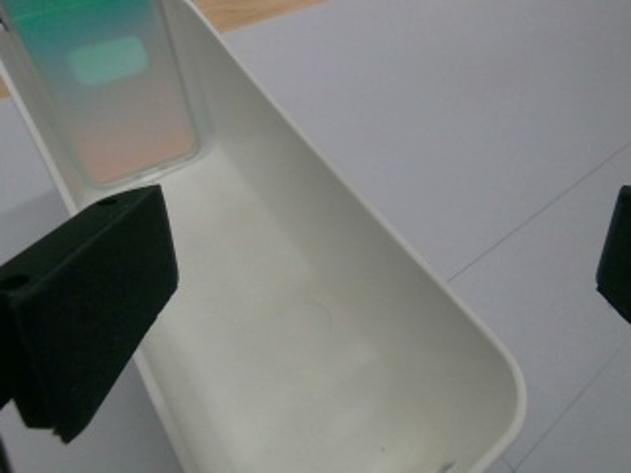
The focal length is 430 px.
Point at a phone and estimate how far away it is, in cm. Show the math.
Position in the image: (95, 42)
Endpoints: (45, 94), (173, 52)
Size in the image = sqrt((173 - 45)^2 + (94 - 52)^2) = 135 px
True size: about 7.3 cm
Distance = focal length * true size / size in the image = 430 * 7.3 / 135 = 23.3 cm
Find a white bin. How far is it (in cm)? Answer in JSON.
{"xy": [322, 365], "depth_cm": 22.4}
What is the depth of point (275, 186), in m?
0.25
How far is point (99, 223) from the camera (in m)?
0.07
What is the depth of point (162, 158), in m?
0.29
